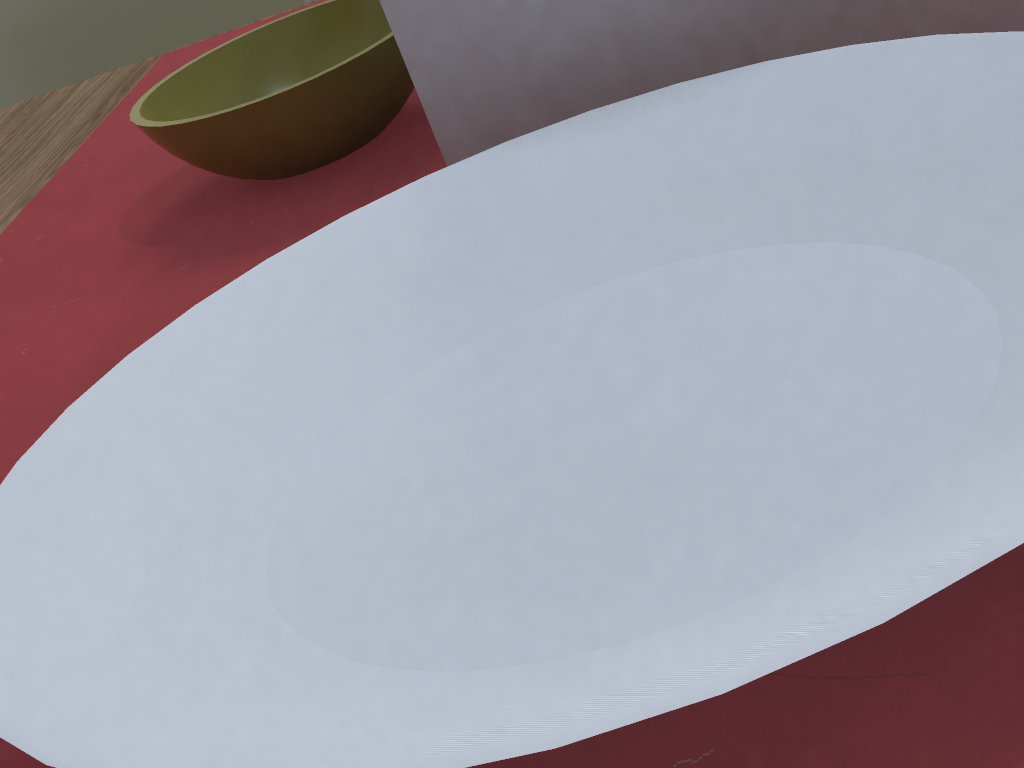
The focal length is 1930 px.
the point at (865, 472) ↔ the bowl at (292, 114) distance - 26.3 cm
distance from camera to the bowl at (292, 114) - 50.3 cm
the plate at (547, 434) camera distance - 32.5 cm
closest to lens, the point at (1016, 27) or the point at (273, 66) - The point at (1016, 27)
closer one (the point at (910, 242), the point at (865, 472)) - The point at (865, 472)
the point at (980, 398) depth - 28.4 cm
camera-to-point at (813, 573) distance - 25.6 cm
